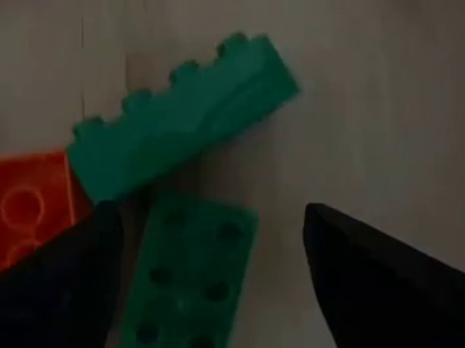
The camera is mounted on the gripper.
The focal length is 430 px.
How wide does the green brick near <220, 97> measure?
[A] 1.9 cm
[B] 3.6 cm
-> A
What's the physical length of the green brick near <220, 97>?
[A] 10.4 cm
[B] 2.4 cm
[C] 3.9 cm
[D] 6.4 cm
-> D
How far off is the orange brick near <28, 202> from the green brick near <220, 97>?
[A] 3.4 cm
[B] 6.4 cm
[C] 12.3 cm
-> B
